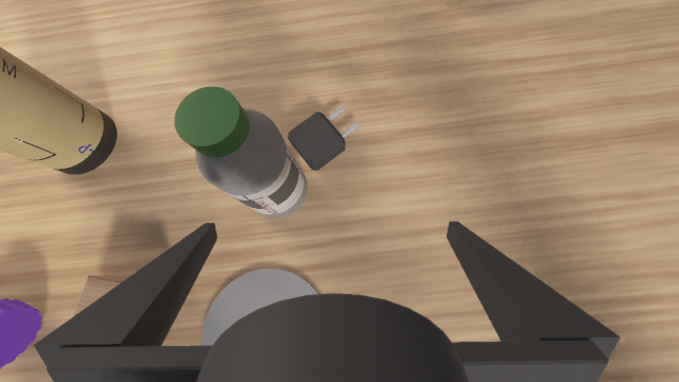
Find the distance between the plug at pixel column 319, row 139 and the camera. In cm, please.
23.5 cm
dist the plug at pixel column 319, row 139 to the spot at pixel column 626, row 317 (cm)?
24.4 cm
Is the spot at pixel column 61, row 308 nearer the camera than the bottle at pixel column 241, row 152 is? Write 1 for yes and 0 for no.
0
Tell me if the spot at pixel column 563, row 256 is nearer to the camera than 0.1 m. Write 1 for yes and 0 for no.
0
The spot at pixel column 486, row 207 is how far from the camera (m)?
0.233 m
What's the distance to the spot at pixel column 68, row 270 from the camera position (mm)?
245 mm
